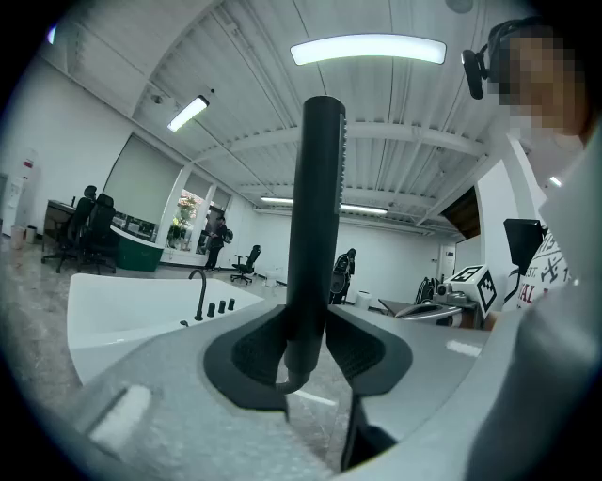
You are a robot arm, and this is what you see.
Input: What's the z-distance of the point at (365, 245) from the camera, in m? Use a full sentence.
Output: From where the picture was taken, the point at (365, 245) is about 4.20 m away.
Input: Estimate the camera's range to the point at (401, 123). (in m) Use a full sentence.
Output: The z-distance from the camera to the point at (401, 123) is 1.27 m.
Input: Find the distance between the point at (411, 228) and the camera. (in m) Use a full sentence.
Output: The camera is separated from the point at (411, 228) by 3.50 m.
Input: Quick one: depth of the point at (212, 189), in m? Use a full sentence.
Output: Measured from the camera, the point at (212, 189) is 3.74 m away.
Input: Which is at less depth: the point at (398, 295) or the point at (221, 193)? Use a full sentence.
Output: Out of the point at (398, 295) and the point at (221, 193), closest to the camera is the point at (398, 295).
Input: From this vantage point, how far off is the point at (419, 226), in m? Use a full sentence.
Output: The distance between the lens and the point at (419, 226) is 3.37 m.
